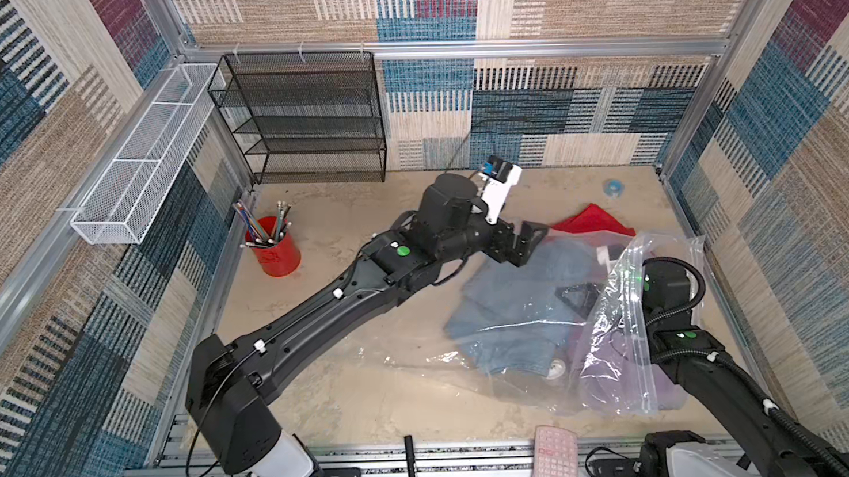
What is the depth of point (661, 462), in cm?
66.5
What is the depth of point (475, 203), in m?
0.538
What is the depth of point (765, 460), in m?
0.461
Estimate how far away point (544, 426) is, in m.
0.812
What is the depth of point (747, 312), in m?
0.958
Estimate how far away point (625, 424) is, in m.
0.821
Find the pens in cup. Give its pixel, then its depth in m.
(260, 240), 0.893 m
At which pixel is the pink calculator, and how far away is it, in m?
(555, 459), 0.766 m
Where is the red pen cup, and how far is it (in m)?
(281, 258), 0.983 m
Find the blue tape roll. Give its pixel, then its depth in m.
(613, 187), 1.188 m
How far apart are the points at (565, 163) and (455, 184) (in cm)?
78.9
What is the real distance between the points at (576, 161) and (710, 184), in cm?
33.8
